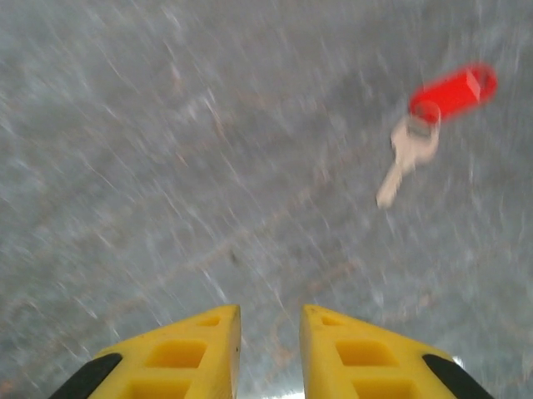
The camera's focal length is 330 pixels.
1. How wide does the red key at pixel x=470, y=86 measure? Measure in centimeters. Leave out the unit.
2.3
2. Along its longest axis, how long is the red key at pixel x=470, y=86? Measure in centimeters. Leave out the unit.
5.0
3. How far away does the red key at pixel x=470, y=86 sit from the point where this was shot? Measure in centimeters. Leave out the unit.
18.3
